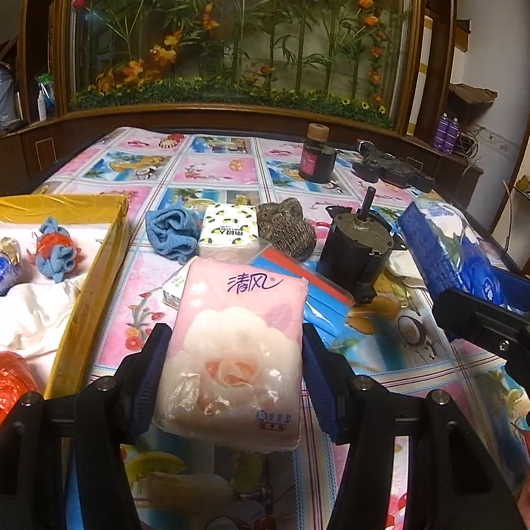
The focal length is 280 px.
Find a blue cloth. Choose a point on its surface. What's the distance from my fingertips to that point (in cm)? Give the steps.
Where the fingertips would meet: at (234, 328), depth ~ 13.1 cm
Blue cloth: at (173, 233), depth ~ 23.7 cm
Ahead = object depth - fingertip depth = 23.7 - 13.1 = 10.6 cm
Right of the fingertips ~ -5.3 cm
Down from the fingertips ~ -5.5 cm
Distance = sqrt(ahead**2 + right**2 + down**2) = sqrt(10.6**2 + (-5.3)**2 + (-5.5)**2) = 13.1 cm
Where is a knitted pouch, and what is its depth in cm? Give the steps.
Pixel: (287, 228)
Edge pixels: (260, 237), (313, 225)
Size in the image = sqrt((313 - 260)**2 + (237 - 225)**2) = 54 px
Physical size ~ 5.0 cm
Depth = focal length * physical size / size in the image = 280 * 5.0 / 54 = 25.9 cm
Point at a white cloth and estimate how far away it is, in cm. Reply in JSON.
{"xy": [29, 318], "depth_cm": 15.0}
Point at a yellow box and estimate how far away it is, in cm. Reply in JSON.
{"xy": [101, 278], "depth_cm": 18.8}
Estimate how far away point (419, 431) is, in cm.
5.8
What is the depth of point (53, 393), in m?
0.104
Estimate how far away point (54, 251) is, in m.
0.193
